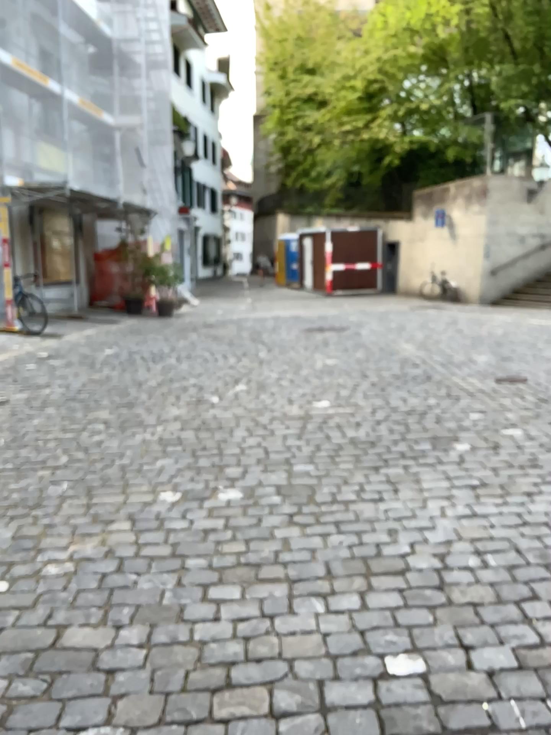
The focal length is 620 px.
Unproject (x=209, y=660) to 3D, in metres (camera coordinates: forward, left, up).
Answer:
(2.08, 0.23, -1.00)

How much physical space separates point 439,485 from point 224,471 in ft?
4.25

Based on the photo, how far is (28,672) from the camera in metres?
2.09

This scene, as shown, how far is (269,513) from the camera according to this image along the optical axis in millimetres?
3197

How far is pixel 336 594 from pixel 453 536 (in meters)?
0.73

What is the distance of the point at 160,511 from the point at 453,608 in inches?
63.3

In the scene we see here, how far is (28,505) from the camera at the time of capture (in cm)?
345

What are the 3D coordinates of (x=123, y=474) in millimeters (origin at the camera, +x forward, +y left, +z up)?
(3855, 957, -676)

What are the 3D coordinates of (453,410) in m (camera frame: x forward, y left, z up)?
(4.85, -1.39, -0.36)

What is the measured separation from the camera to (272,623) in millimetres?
2271

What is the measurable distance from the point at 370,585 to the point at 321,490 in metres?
1.01

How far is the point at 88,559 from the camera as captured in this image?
281cm

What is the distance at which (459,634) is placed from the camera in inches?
85.0

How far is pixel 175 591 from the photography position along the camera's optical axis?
251 cm

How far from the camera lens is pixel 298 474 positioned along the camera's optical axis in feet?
12.3

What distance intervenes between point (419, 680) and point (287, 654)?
1.45 feet

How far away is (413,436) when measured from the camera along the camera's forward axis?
4320 mm
